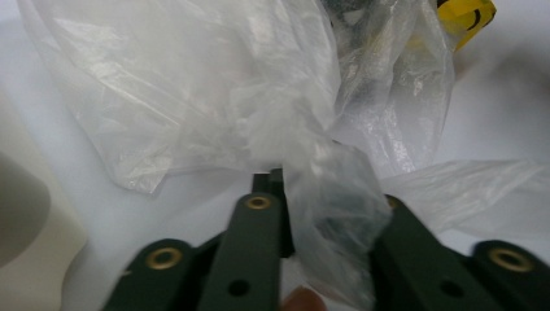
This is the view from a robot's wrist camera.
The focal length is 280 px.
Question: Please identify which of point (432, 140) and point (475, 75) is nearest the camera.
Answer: Point (432, 140)

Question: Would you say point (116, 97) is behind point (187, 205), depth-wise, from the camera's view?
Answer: Yes

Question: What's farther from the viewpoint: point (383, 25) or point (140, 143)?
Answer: Point (383, 25)

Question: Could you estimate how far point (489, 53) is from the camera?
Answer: 18.1 centimeters

